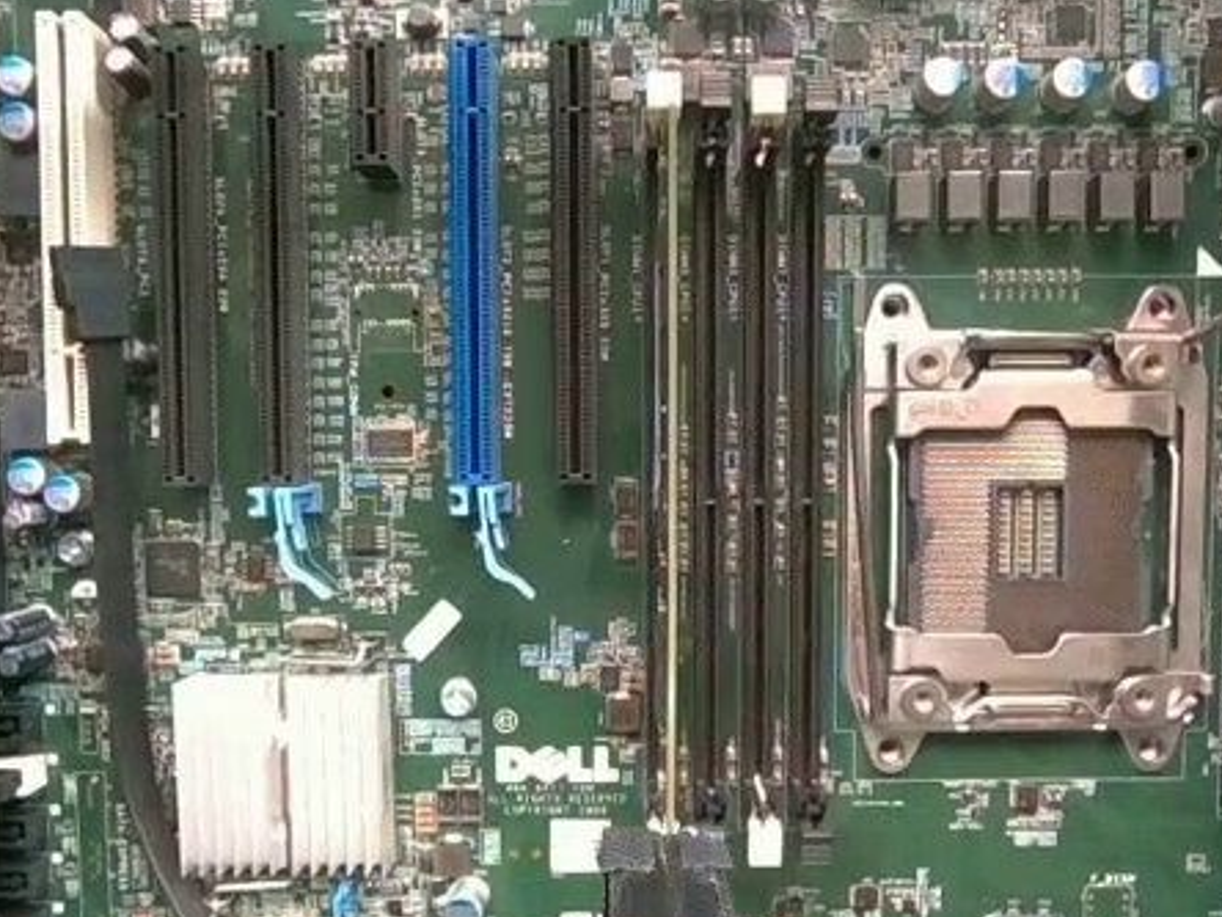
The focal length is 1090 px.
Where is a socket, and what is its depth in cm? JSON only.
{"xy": [1036, 527], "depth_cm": 23.1}
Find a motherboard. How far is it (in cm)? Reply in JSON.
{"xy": [386, 268], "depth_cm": 23.2}
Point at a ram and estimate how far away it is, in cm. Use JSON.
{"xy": [672, 464], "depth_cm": 21.0}
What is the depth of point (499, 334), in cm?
23.1
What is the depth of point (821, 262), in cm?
22.6
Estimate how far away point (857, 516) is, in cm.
22.9
